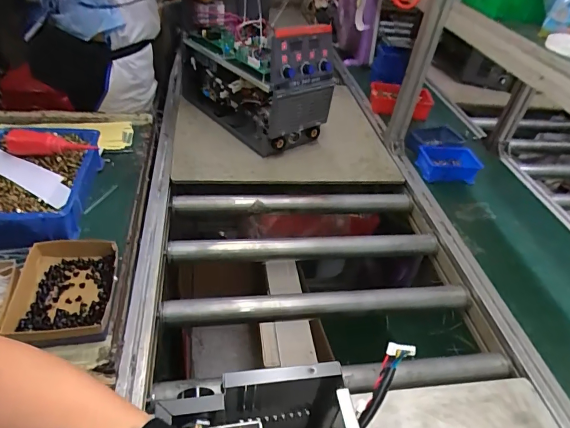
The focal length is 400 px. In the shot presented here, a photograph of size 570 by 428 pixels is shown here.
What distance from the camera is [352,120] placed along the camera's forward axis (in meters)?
1.243

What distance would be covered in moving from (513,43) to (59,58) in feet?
3.218

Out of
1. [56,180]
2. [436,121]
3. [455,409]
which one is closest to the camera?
[455,409]

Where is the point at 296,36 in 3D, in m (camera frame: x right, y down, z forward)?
(0.026, -0.408, 0.912)

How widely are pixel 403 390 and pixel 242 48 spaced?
2.726ft

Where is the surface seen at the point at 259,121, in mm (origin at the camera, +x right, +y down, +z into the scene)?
(-65, -238, 1021)

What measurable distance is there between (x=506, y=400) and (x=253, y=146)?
747 mm

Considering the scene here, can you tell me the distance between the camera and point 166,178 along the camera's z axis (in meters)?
0.909

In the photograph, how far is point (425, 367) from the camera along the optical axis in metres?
0.652

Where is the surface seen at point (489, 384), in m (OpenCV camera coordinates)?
(0.325, 0.271, 0.631)

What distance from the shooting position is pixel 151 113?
1.070 meters

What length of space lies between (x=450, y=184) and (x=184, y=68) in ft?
2.585

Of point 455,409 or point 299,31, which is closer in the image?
point 455,409

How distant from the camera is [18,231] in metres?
0.661

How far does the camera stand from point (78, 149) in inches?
30.45

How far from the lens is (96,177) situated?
32.72 inches

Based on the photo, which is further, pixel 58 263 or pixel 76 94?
pixel 76 94

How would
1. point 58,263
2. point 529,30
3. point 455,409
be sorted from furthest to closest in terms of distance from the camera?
point 529,30 > point 58,263 > point 455,409

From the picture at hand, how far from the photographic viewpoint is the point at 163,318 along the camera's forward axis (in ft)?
2.245

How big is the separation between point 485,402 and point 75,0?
3.583ft

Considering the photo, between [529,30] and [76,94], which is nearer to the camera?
[529,30]

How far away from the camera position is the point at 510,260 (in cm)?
83.3

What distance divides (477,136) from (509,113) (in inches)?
4.34
